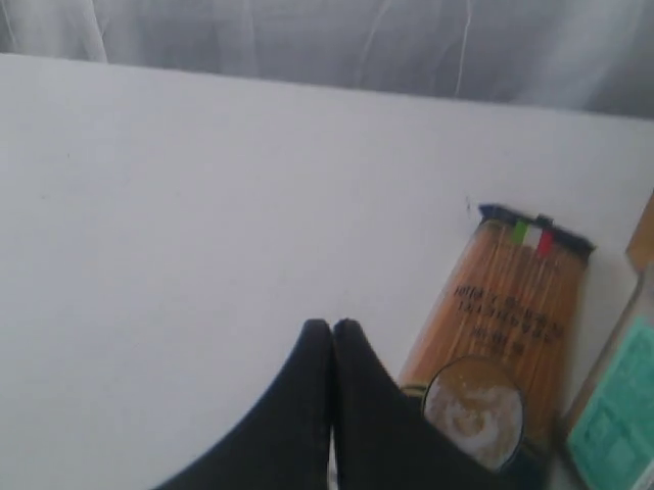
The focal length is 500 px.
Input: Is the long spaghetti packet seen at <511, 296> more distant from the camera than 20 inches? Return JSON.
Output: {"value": false}
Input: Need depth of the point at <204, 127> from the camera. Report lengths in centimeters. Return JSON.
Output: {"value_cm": 60.7}
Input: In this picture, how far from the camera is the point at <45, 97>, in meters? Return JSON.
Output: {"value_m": 0.646}
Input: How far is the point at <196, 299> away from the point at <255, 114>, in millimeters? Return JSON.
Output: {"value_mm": 341}
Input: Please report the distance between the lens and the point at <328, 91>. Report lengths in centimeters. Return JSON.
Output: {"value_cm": 72.1}
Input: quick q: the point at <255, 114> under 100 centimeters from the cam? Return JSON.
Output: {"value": true}
